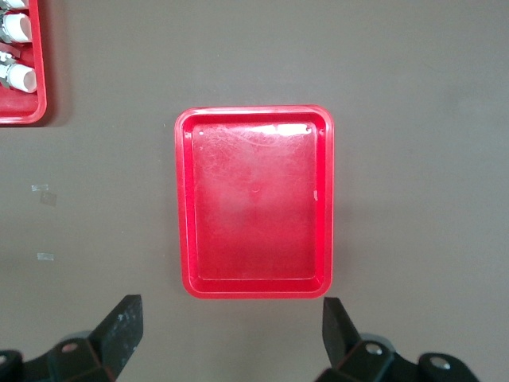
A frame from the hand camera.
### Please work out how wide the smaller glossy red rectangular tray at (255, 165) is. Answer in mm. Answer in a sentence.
Edge to edge, the smaller glossy red rectangular tray at (255, 165) spans 263 mm.

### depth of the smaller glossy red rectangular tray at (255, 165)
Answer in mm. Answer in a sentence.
The z-distance from the camera to the smaller glossy red rectangular tray at (255, 165) is 545 mm.

